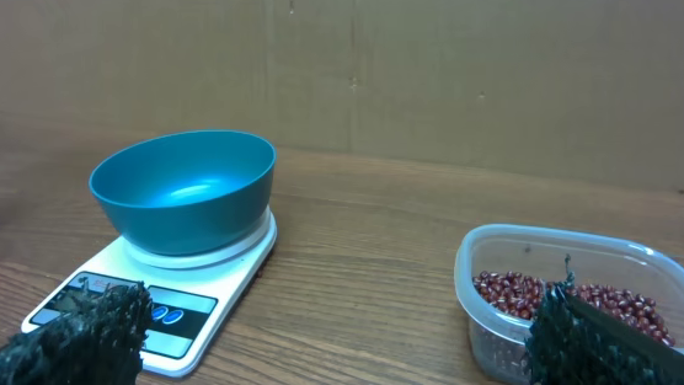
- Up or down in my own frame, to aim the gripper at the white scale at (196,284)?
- down
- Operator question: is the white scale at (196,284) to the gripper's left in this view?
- yes
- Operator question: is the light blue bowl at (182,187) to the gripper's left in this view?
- yes
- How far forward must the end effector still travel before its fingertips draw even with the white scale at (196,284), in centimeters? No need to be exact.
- 19 centimeters
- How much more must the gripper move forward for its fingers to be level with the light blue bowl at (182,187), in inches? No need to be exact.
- 13 inches
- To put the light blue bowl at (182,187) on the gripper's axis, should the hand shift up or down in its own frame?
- down
